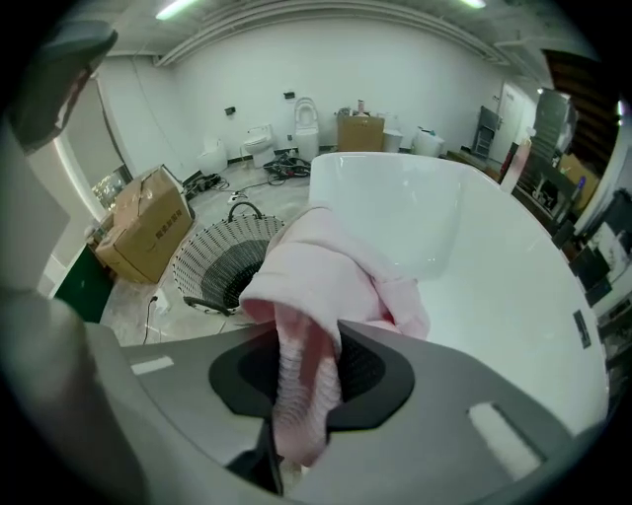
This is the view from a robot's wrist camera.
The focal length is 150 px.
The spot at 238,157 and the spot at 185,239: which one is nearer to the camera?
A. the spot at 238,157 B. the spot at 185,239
B
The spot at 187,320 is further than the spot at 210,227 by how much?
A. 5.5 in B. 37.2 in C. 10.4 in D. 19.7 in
A
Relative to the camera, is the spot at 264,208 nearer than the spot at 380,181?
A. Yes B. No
B
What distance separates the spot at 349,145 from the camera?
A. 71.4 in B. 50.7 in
A
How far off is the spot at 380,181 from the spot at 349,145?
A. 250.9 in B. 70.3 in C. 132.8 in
B
